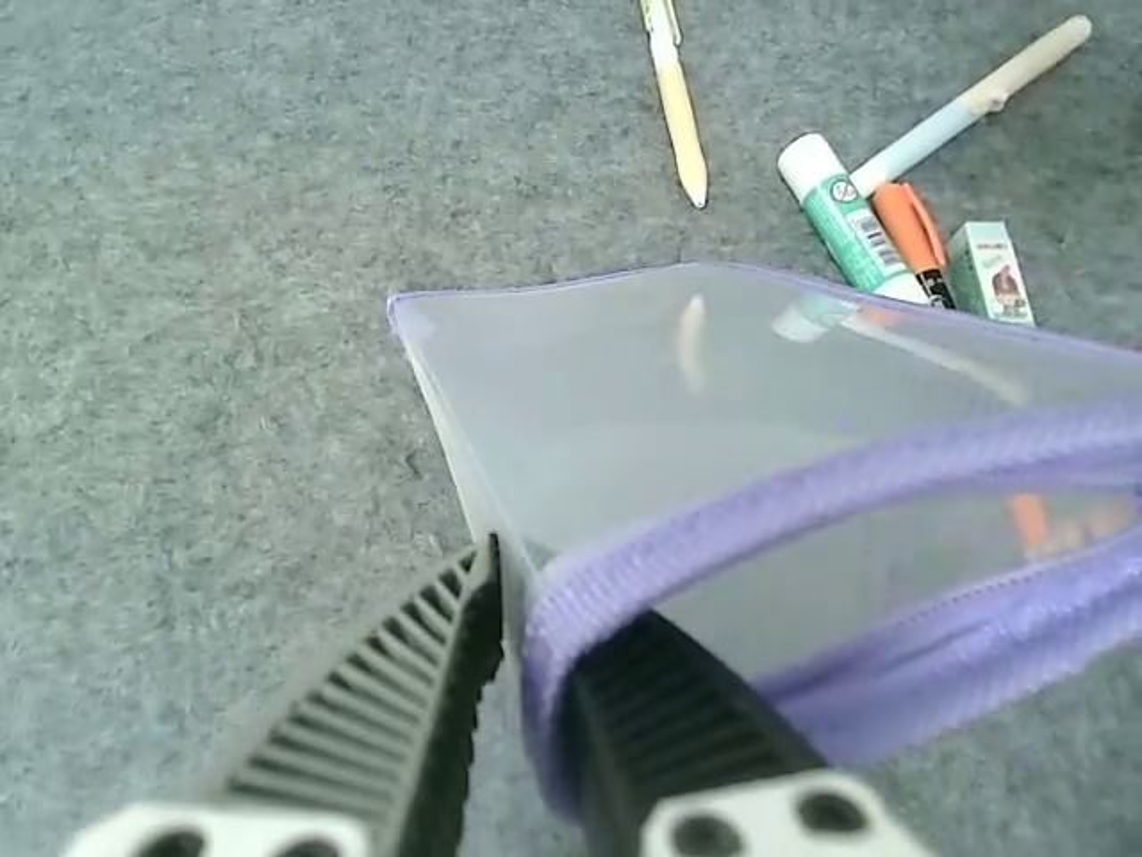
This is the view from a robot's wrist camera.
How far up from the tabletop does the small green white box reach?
It's 15 mm tall.

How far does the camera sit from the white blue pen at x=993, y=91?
330 mm or so.

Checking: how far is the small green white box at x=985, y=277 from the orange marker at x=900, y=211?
They're about 40 mm apart.

